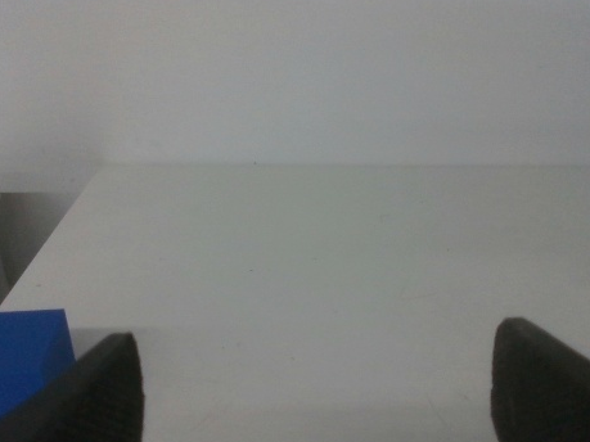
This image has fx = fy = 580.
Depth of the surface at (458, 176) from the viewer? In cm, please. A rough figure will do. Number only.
62
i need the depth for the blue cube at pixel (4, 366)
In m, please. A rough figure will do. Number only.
0.30
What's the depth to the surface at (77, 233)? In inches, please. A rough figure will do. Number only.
21
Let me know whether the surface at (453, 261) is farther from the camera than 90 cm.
No.
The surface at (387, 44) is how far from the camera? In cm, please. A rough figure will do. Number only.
58
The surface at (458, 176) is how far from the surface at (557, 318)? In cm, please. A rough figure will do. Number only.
24
